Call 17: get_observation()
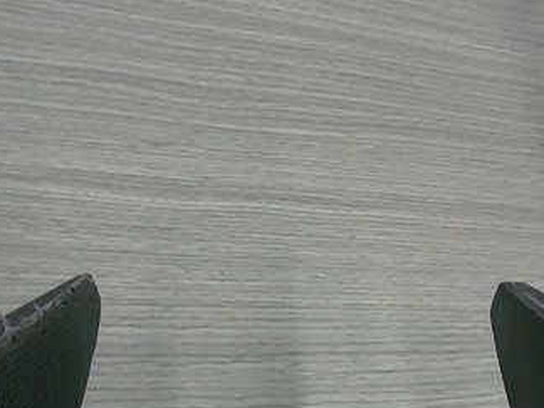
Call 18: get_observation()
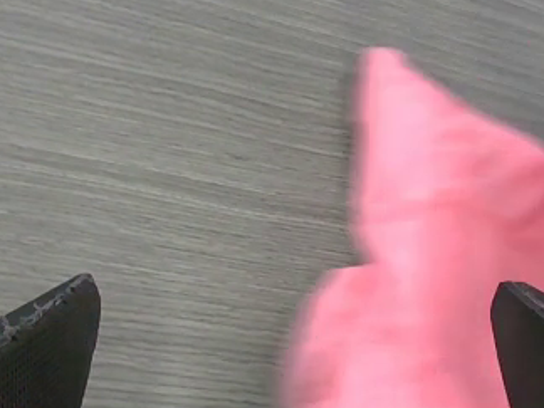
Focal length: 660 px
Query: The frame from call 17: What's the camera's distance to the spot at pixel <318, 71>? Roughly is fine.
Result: ~12 inches.
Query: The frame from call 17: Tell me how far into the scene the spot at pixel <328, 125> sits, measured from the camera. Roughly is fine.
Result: ~12 inches.
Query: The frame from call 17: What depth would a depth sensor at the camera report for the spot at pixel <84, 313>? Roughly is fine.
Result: ~6 inches.
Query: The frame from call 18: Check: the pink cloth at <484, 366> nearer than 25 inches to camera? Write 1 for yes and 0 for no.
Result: 1
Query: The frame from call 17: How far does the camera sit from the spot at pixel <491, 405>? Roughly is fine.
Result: ~10 inches.
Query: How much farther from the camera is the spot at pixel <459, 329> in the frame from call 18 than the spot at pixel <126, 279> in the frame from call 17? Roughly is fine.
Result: 2 inches.
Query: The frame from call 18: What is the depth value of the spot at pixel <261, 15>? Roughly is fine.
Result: ~13 inches.
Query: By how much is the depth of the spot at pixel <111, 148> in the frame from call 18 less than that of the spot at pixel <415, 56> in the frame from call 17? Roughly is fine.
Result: 2 inches.
